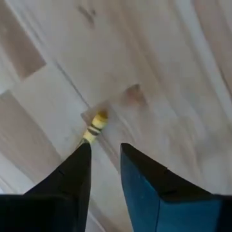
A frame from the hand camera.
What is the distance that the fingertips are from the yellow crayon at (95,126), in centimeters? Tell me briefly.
The yellow crayon at (95,126) sits 3.6 cm from the gripper's fingertips.

